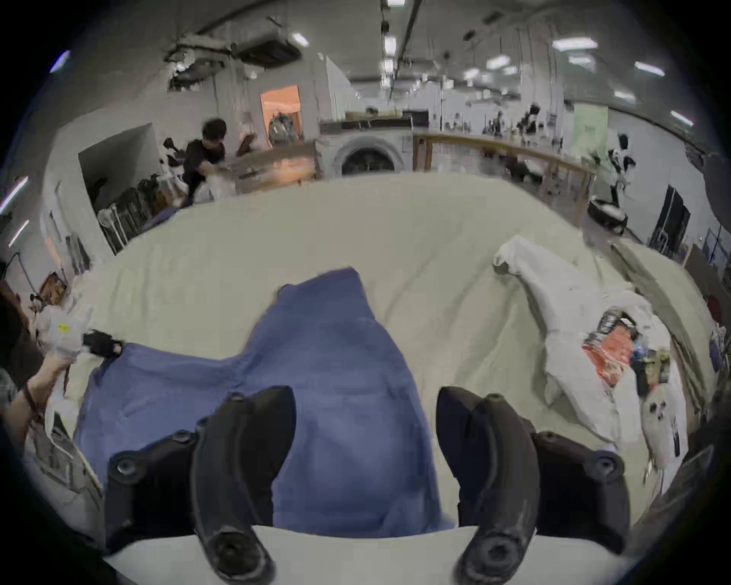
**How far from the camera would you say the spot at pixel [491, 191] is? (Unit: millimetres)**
617 mm.

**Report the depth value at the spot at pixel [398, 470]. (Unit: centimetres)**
13.7 cm.

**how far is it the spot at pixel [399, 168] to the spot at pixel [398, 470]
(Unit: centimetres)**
149.0 cm.

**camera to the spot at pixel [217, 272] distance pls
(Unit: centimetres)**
37.9 cm.

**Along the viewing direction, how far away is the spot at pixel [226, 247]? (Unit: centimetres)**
45.3 cm.

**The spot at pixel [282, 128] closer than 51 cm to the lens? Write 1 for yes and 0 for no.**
0

